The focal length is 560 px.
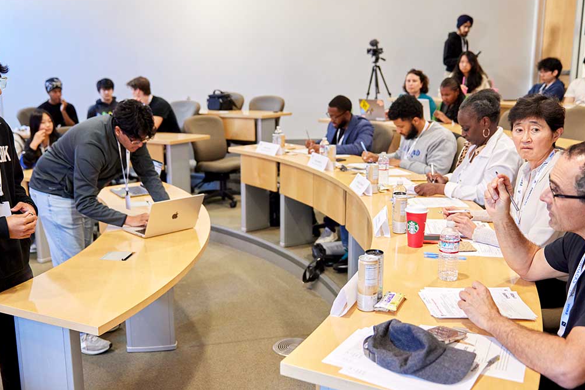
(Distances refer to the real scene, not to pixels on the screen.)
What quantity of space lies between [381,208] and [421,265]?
2.57 feet

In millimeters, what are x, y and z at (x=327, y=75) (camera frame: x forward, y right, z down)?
(8907, 549, -1898)

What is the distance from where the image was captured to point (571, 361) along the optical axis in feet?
4.08

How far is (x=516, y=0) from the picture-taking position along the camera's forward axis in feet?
29.8

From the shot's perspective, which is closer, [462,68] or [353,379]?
[353,379]

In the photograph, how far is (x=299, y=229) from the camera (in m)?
4.53

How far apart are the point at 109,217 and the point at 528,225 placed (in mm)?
1799

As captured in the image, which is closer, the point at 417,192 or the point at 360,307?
the point at 360,307

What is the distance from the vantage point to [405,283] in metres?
1.82

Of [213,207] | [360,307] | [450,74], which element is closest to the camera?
[360,307]

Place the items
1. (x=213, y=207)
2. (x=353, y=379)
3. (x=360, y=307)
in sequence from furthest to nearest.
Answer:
(x=213, y=207)
(x=360, y=307)
(x=353, y=379)

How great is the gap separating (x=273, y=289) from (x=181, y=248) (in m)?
1.47

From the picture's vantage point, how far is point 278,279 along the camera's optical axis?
13.3 feet

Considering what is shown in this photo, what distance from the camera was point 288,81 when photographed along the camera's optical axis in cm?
887

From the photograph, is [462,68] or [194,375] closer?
[194,375]

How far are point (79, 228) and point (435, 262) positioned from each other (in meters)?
1.79

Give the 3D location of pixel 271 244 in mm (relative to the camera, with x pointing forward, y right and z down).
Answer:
(4496, -167, 396)

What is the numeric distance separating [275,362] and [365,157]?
178 cm

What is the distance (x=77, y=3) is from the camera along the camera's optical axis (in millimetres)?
8035

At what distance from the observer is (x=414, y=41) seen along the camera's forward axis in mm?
8939

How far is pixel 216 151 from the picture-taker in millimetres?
5892

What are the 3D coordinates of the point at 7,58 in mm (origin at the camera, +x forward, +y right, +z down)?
(7976, -4160, -1984)

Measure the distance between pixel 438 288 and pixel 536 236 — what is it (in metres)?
0.56
